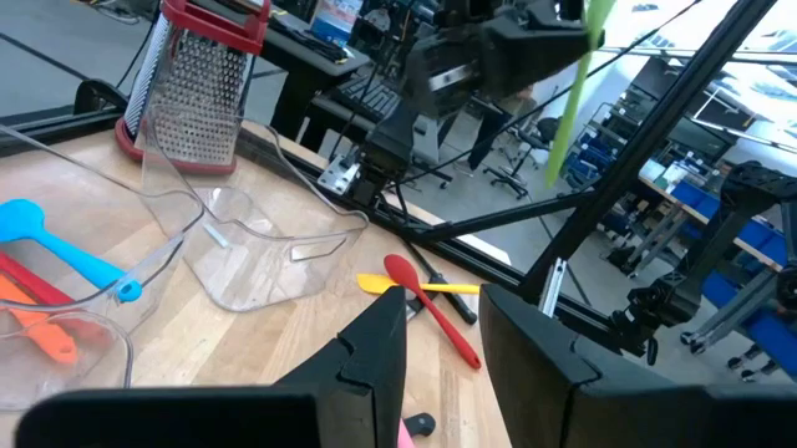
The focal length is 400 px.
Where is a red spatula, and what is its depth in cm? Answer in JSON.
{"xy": [400, 269], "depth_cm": 58.4}
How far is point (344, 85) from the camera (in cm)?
107.4
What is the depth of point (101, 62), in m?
2.811
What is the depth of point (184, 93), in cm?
51.1
